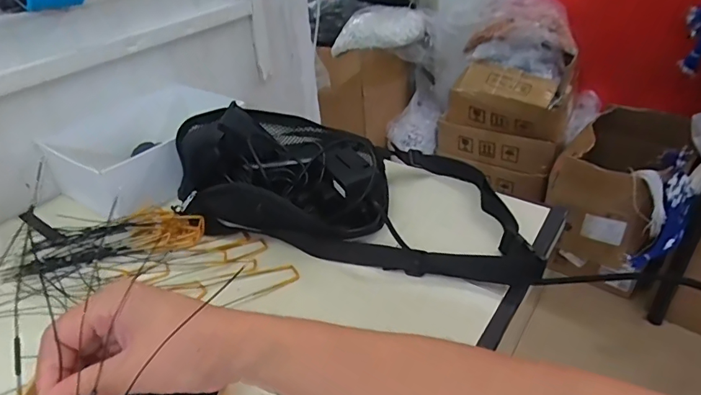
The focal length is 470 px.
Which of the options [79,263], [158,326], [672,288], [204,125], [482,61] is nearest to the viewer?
[158,326]

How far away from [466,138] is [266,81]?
0.892 metres

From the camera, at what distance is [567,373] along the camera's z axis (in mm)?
309

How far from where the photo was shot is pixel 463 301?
17.52 inches

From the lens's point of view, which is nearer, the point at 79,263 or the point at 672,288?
the point at 79,263

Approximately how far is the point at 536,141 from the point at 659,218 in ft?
1.386

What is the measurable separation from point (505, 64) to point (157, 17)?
3.766 ft

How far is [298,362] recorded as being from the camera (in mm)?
295

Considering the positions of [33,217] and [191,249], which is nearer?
[191,249]

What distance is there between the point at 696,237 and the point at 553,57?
25.74 inches

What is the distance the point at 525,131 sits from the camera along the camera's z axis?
4.866ft

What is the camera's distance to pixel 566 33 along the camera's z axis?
141.2cm

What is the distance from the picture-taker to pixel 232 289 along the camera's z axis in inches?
18.59

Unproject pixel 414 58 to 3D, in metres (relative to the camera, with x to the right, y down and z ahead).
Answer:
(0.230, -0.502, 1.694)

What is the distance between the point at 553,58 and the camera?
1459 mm

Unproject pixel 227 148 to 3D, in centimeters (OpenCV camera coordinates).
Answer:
(-15.2, -6.1, 58.0)

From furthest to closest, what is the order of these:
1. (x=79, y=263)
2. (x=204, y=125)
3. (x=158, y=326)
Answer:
(x=204, y=125) → (x=79, y=263) → (x=158, y=326)

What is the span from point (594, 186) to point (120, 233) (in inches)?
45.35

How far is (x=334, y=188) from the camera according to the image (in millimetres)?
514

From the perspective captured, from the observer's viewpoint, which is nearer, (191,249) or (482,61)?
(191,249)

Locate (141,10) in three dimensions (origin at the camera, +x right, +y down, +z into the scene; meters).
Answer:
(-0.301, -0.270, 0.675)

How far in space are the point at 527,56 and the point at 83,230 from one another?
1.343 m

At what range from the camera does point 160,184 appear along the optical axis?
0.596 metres
